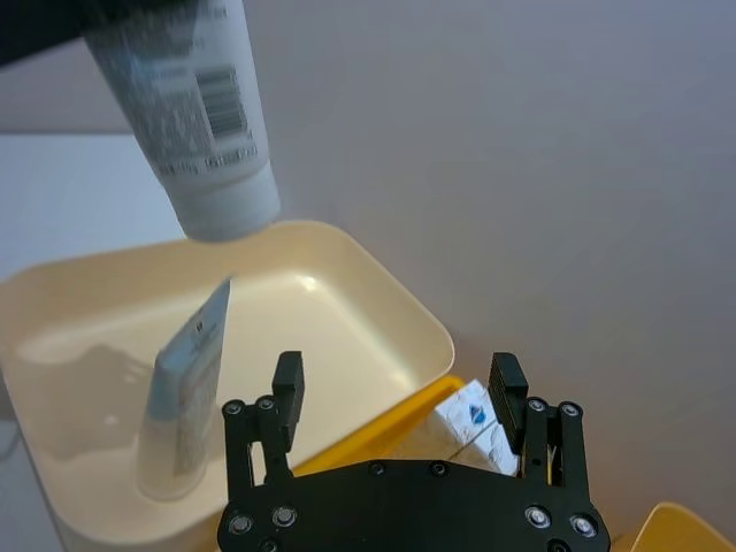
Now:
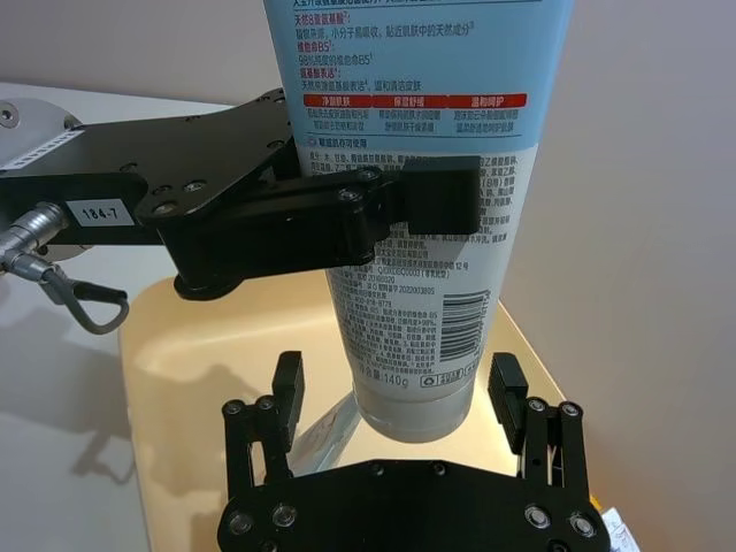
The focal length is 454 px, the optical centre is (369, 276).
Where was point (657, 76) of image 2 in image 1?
[429, 33]
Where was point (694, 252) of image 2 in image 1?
[485, 159]
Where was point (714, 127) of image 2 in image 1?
[473, 61]
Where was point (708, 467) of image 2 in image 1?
[538, 326]
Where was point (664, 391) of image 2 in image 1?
[496, 278]
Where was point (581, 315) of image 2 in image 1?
[426, 240]
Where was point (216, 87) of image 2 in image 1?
[72, 120]
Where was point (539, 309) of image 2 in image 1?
[397, 248]
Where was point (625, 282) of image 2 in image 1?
[449, 200]
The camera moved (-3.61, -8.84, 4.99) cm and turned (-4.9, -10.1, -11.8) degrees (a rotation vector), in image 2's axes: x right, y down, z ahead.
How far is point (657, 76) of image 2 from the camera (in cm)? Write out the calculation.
In image 1: (429, 33)
Lens distortion: small
Without the rotation = (429, 33) rotated by (4.9, 10.1, 11.8) degrees = (577, -5)
Parallax in y = -5 - 76 = -81 px
Pixels from centre = -5 - 276 = -281 px
Depth = (focal length × move down - pixels from centre × move ahead) / parallax = (454 × (-8.84) - (-281) × 4.99) / (-81) = (-4013.36 - (-1402.19)) / (-81) = -2611.17 / (-81) = 32.2 cm
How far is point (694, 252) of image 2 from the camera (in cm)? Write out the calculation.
In image 1: (485, 159)
Lens distortion: small
Without the rotation = (485, 159) rotated by (4.9, 10.1, 11.8) degrees = (607, 145)
Parallax in y = 145 - 252 = -107 px
Pixels from centre = 145 - 276 = -131 px
Depth = (focal length × move down - pixels from centre × move ahead) / parallax = (454 × (-8.84) - (-131) × 4.99) / (-107) = (-4013.36 - (-653.69)) / (-107) = -3359.67 / (-107) = 31.4 cm
